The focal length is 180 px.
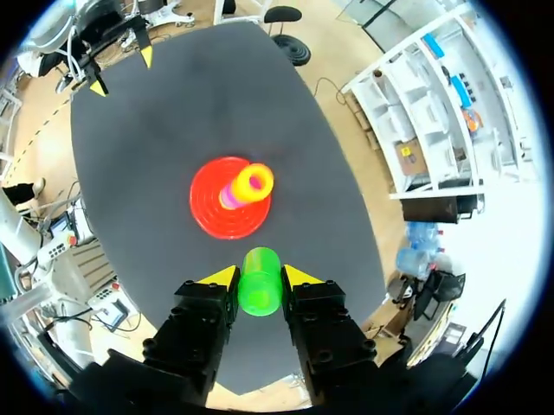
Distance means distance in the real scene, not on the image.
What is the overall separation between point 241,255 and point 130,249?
263 millimetres

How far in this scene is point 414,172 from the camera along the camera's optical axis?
1222mm

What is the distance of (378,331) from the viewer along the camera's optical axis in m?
1.30

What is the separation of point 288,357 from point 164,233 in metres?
0.50

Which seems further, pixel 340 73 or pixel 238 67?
pixel 340 73

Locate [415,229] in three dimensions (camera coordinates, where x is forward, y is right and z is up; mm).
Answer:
(1431, 1562, -289)

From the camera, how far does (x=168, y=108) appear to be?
1.136 feet

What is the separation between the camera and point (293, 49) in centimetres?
85.9

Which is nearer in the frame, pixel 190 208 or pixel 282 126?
pixel 190 208

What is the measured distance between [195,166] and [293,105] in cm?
28.8

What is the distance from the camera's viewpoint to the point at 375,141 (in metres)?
1.34

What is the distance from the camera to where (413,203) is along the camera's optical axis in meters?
1.35

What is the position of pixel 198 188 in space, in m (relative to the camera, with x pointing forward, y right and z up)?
(0.347, -0.135, 0.028)

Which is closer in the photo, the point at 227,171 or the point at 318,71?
the point at 227,171

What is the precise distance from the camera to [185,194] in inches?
14.12

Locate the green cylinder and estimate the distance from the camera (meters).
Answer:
(260, 280), 0.107 meters

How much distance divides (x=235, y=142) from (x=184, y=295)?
357 mm

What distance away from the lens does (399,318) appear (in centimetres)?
136.2
